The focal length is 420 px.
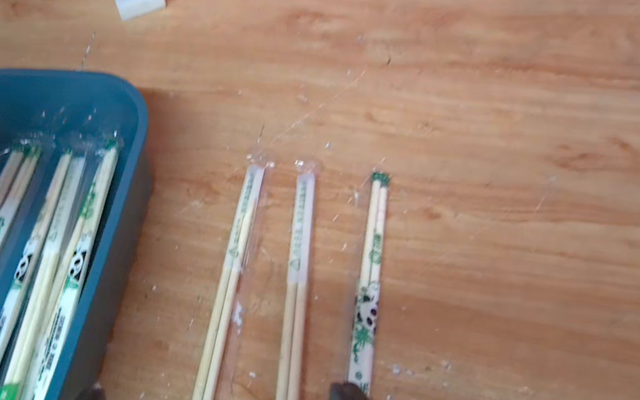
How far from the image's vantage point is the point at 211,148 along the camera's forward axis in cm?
31.0

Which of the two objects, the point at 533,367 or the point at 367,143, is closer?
the point at 533,367

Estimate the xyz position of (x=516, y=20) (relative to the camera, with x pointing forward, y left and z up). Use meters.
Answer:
(0.414, -0.165, 0.149)

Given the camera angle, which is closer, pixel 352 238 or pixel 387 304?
pixel 387 304

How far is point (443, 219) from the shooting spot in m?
0.298

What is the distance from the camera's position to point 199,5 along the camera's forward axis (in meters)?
0.407

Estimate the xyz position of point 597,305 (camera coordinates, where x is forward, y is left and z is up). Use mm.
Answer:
(277, -144, -52)

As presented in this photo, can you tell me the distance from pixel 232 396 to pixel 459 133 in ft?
0.762

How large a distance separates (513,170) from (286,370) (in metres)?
0.200

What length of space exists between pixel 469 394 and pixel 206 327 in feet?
0.459

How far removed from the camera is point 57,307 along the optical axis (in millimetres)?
225

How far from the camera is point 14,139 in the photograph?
275 millimetres

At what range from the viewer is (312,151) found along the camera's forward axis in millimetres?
317

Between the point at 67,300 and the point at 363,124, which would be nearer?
the point at 67,300

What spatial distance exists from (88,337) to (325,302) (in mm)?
133

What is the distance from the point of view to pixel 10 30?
1.208 feet

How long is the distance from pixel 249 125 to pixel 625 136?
0.852ft

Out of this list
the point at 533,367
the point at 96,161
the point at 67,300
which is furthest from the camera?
the point at 96,161

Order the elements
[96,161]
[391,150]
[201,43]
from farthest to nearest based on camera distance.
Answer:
[201,43], [391,150], [96,161]

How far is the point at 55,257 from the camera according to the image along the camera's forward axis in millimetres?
238

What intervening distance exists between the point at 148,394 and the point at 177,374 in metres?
0.018

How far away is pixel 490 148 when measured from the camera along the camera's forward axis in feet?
1.088

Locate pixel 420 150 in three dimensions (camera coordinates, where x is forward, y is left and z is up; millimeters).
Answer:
(326, -67, 34)
